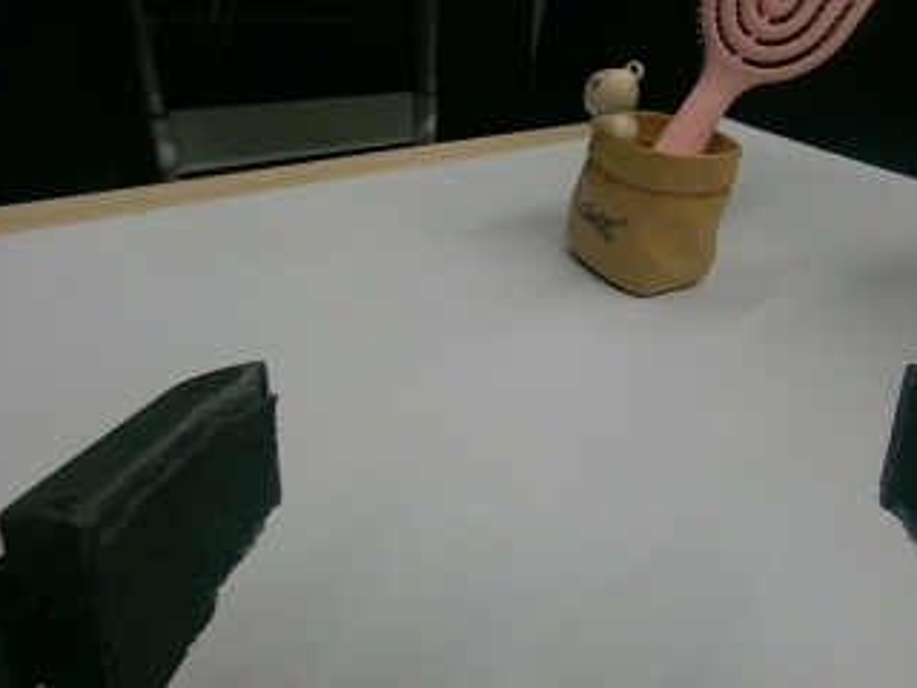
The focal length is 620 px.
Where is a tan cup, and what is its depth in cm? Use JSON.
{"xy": [649, 199], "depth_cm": 29.9}
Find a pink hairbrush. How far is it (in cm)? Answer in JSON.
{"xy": [763, 55], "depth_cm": 28.5}
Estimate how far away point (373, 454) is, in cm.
21.4
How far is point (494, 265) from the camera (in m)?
0.343
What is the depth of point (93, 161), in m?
1.215
